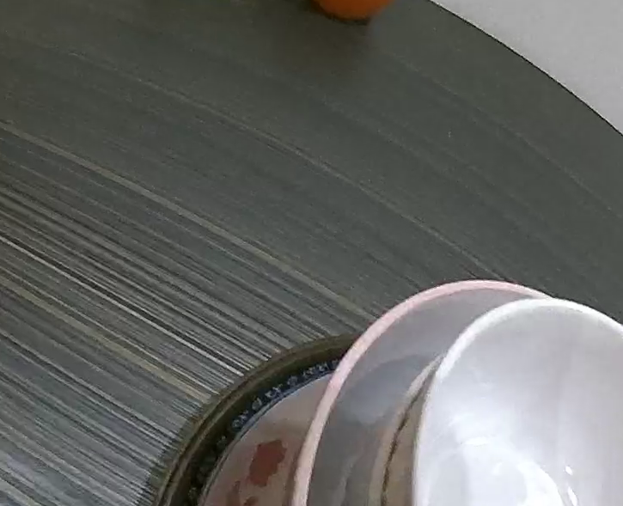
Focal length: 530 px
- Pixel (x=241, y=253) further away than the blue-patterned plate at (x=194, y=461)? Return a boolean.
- True
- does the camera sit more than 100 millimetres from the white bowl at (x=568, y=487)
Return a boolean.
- True
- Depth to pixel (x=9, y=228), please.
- ~22.7 centimetres.
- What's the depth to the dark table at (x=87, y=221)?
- ~24.1 centimetres.
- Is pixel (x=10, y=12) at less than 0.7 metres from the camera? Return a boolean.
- True
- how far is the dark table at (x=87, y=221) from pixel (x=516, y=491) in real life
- ~21.7 centimetres.
